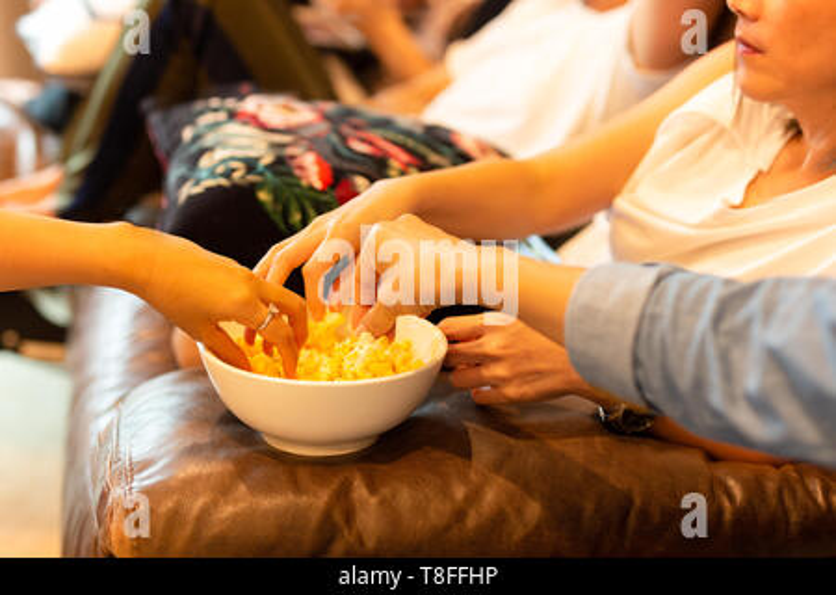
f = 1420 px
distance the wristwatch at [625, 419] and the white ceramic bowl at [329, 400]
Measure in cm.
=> That's roughly 28 centimetres.
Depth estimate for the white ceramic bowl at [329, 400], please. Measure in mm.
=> It's 1103 millimetres away.
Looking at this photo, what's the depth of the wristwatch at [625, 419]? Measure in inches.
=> Roughly 48 inches from the viewpoint.
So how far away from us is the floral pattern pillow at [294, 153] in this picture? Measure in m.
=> I'd estimate 1.42 metres.
